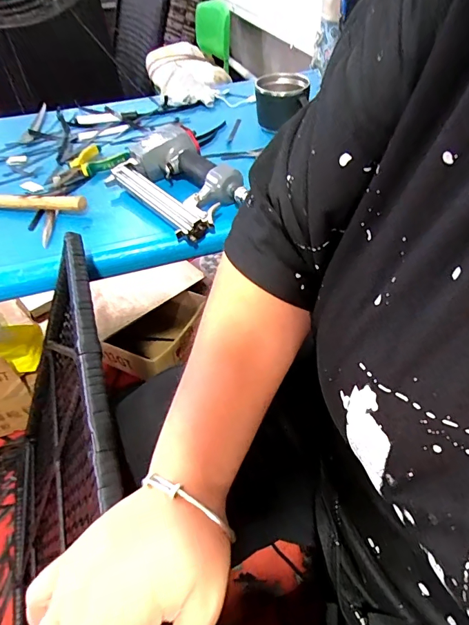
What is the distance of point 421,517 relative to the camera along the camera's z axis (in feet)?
0.593

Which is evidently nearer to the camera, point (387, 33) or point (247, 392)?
point (387, 33)

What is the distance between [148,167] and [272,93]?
0.296m

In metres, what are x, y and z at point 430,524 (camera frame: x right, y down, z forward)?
(0.094, 0.102, 0.176)

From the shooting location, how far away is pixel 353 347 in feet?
0.668

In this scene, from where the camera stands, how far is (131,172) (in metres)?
0.633

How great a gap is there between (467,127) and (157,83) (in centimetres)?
198.4

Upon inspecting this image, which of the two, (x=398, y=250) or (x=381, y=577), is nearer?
(x=398, y=250)

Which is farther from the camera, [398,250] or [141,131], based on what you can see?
[141,131]

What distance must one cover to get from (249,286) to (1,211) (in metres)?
0.548

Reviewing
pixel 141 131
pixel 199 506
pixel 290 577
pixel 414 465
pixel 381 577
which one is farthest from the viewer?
pixel 141 131

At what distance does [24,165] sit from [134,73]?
70.06 inches

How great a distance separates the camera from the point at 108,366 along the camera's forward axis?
1.028 meters

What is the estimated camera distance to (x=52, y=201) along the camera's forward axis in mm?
612

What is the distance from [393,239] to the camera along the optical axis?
18.6 cm

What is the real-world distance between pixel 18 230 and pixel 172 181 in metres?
0.249

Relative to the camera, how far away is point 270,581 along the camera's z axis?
686mm

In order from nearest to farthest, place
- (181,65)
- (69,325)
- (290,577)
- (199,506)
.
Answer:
(199,506) → (69,325) → (290,577) → (181,65)

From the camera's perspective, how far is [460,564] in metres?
0.160

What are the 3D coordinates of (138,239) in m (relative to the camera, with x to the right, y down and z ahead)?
(-0.136, -0.105, 0.572)

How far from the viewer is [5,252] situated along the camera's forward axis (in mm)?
573

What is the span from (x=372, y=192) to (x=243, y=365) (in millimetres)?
136

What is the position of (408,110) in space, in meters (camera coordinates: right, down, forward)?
(0.082, -0.095, 0.178)
